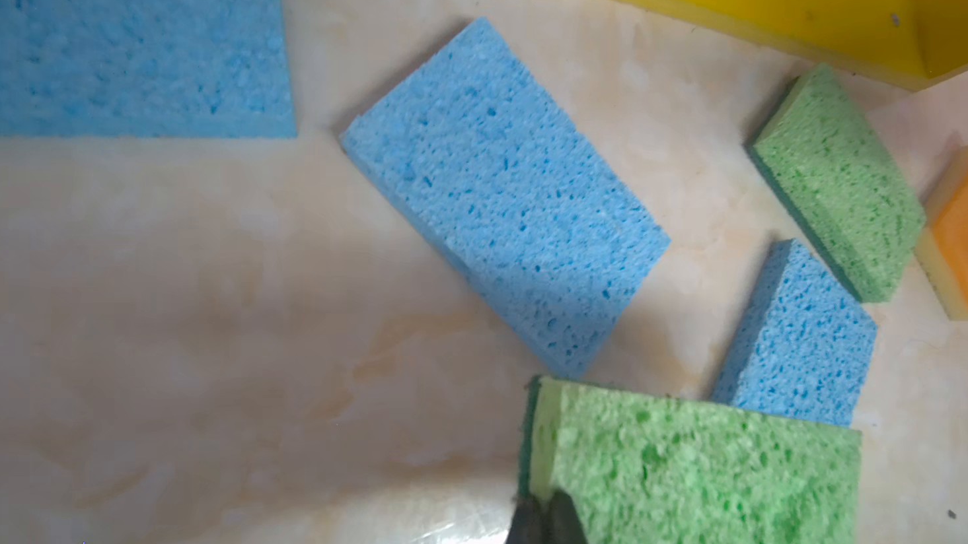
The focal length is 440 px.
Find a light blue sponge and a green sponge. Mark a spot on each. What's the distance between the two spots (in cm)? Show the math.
Light blue sponge: at (798, 360), depth ≈ 22.0 cm
Green sponge: at (820, 154), depth ≈ 23.9 cm
Gap in the image plane ≈ 10.3 cm
Depth gap = 23.9 - 22.0 = 1.9 cm
Straight-line distance = √(gap in the image plane² + depth gap²) = √(10.3² + 1.9²) = 10.5 cm
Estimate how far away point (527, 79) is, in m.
0.18
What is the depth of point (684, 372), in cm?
20.9
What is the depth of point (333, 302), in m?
0.15
